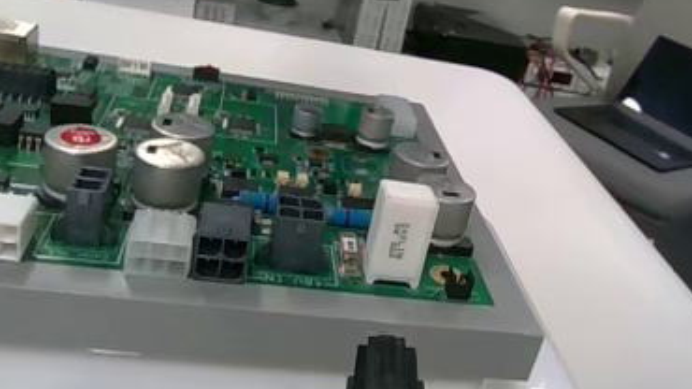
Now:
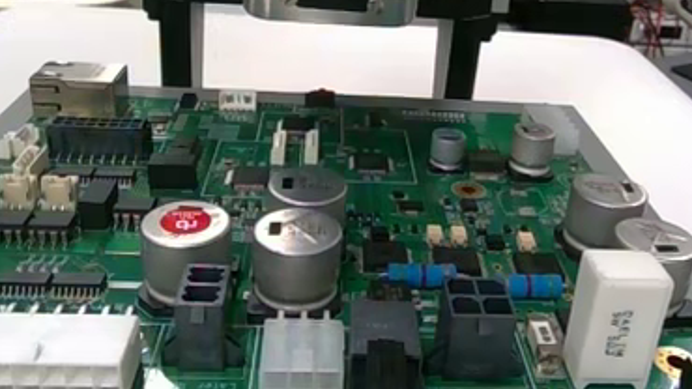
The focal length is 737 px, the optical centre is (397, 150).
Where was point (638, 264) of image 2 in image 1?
[417, 191]
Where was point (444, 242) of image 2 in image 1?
[289, 184]
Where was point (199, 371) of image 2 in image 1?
[80, 245]
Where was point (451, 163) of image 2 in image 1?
[307, 131]
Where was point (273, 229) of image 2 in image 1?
[151, 149]
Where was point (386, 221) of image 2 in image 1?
[245, 165]
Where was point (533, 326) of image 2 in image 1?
[343, 240]
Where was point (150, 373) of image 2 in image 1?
[41, 244]
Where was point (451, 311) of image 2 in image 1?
[278, 215]
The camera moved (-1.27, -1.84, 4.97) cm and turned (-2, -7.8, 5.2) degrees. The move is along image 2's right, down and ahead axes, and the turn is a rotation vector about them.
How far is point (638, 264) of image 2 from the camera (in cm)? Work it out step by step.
Same point in image 1: (417, 191)
Lens distortion: small
With the camera's turn undone = (417, 191) rotated by (2, 7.8, -5.2) degrees = (521, 159)
Shift in x = 521 - 638 = -117 px
Pixels from centre = 521 - 397 = 124 px
Depth = (focal length × move right - pixels from centre × move ahead) / shift = (737 × (-1.27) - 124 × 4.97) / (-117) = (-935.99 - 616.28) / (-117) = -1552.27 / (-117) = 13.3 cm
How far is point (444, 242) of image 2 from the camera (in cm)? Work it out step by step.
Same point in image 1: (289, 184)
Lens distortion: small
With the camera's turn undone = (289, 184) rotated by (2, 7.8, -5.2) degrees = (392, 163)
Shift in y = 163 - 242 = -79 px
Pixels from centre = 163 - 150 = 13 px
Depth = (focal length × move down - pixels from centre × move ahead) / shift = (737 × (-1.84) - 13 × 4.97) / (-79) = (-1356.08 - 64.61) / (-79) = -1420.69 / (-79) = 18.0 cm
